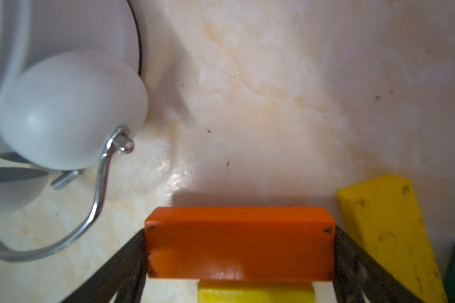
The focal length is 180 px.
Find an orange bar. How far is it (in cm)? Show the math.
Position in the image: (238, 248)
Endpoints: (146, 244), (333, 244)
Size in the image = 333 - 146 = 187 px
Actual size ≈ 8.7 cm
Distance from the camera = focal length * actual size / size in the image = 180 * 8.7 / 187 = 8.4 cm
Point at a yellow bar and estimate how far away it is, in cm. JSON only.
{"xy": [385, 231], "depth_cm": 8.7}
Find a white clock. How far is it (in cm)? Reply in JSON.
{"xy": [69, 103], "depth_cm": 5.8}
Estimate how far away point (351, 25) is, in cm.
9.7
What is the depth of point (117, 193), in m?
0.113
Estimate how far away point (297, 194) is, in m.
0.103
